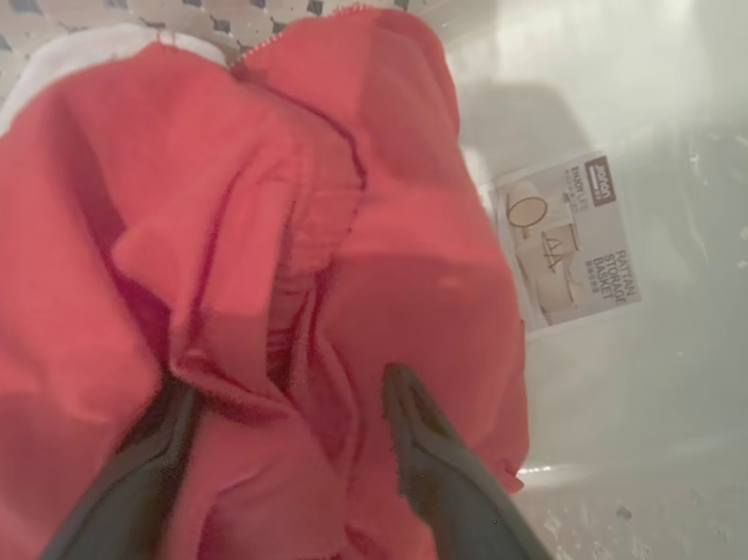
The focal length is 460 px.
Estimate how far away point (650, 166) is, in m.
0.16
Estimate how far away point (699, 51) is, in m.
0.14
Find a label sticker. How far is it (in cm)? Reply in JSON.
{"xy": [558, 215], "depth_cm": 17.5}
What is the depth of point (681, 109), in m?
0.15
